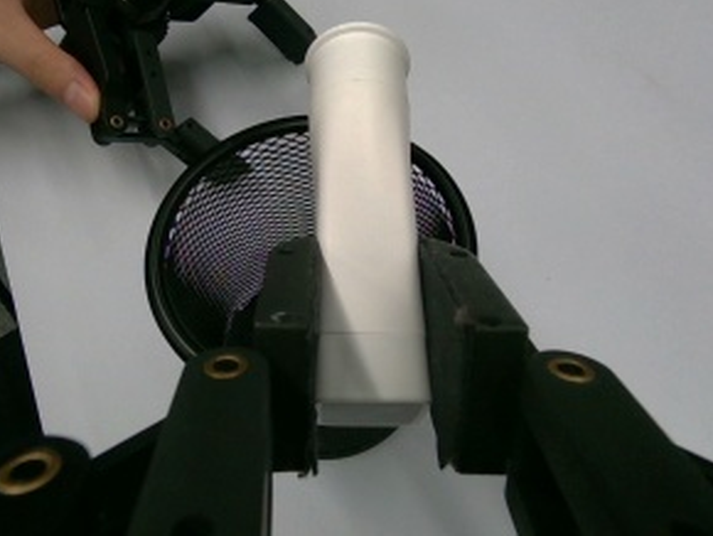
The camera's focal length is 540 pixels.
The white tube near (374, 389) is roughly 2 centimeters across.
